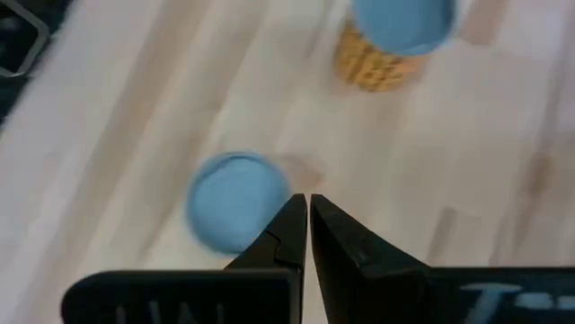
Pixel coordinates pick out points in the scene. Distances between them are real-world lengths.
point-to-point distance the spot at [19, 229]–the spot at [389, 49]: 0.275 m
the spot at [19, 229] z distance from camera: 0.205 m
the spot at [38, 220] camera range: 0.205 m
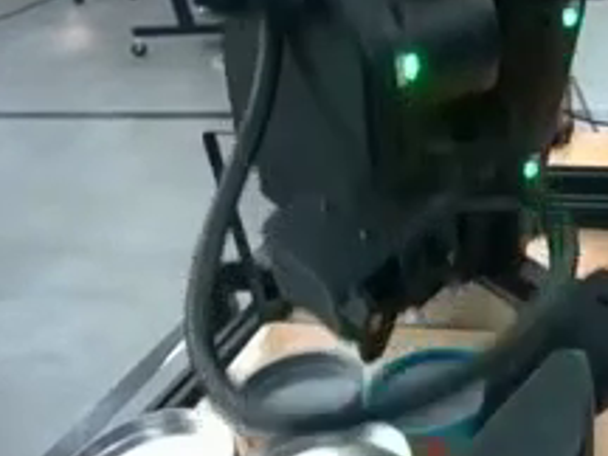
point-to-point distance the spot at [49, 184]–the spot at [71, 358]: 1.303 m
the spot at [437, 105] z distance from camera: 0.268 m
the spot at [108, 263] camera range: 2.969 m
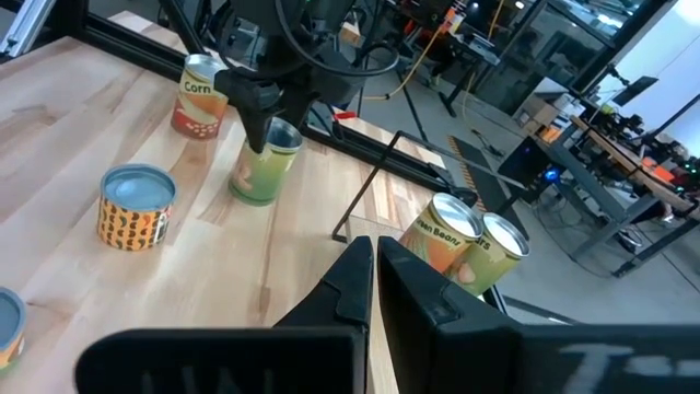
point-to-point distance the spot at [623, 244]–the spot at [538, 178]: 0.919 m
the spot at [538, 178] z distance from camera: 3.483 m
the spot at [92, 284] camera range: 0.305 m
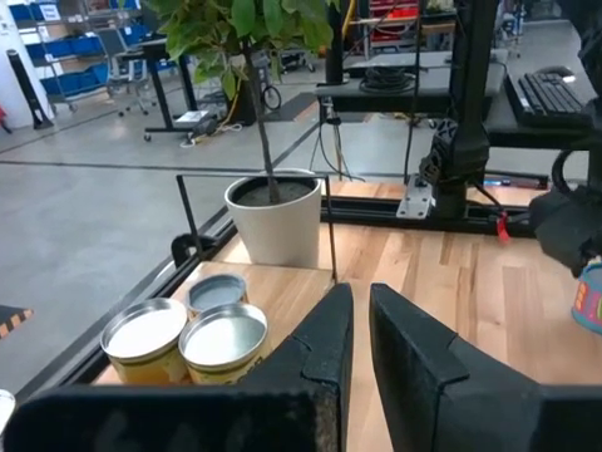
point-to-point distance the spot at [10, 93]–the spot at [373, 200]: 5.995 m
the spot at [447, 259] z distance from camera: 0.608 m
the spot at [561, 68] camera range: 1.301 m
